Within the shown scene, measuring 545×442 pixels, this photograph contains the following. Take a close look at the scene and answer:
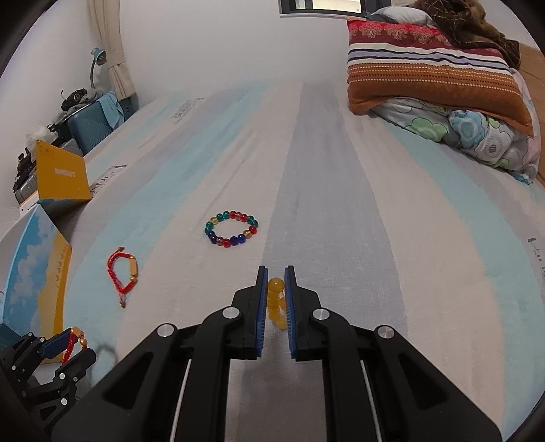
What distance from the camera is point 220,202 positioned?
0.999ft

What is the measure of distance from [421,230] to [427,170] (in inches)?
8.03

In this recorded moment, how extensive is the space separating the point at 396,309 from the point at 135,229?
36.3cm

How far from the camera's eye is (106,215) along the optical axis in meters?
0.309

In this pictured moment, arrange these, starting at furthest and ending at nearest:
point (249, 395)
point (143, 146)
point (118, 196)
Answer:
1. point (143, 146)
2. point (118, 196)
3. point (249, 395)

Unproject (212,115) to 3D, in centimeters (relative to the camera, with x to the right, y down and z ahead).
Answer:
(-24.7, -40.0, 68.7)

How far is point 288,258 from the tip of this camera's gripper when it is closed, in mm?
96

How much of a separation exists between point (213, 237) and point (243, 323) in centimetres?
18.5

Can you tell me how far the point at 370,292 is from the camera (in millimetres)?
186

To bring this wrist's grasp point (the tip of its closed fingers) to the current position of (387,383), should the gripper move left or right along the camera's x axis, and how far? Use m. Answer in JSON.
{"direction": "right", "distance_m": 0.033}

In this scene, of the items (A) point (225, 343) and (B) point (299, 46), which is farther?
(B) point (299, 46)

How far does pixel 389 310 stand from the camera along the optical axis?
0.169 m

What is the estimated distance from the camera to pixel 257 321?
75mm

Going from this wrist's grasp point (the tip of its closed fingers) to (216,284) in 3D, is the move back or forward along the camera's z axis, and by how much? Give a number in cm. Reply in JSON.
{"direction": "forward", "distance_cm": 7.6}

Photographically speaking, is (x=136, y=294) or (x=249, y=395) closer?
(x=249, y=395)

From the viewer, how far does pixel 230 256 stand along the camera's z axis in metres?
0.231

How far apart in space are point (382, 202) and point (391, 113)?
1.551 feet

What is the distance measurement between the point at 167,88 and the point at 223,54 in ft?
1.318

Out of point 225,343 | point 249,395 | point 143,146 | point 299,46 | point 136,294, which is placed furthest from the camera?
point 299,46

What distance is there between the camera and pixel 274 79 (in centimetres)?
88.7

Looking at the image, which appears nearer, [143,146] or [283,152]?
[283,152]

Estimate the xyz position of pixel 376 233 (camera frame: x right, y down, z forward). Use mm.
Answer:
(120, 14, 240)

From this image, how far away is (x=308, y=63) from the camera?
2.640 feet

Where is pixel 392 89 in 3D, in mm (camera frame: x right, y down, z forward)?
(348, -404, 475)

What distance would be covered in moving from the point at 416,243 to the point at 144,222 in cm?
39.0

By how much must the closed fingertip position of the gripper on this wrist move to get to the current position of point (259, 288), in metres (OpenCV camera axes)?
(-0.010, -0.005, -0.034)

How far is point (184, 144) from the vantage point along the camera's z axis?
0.518 metres
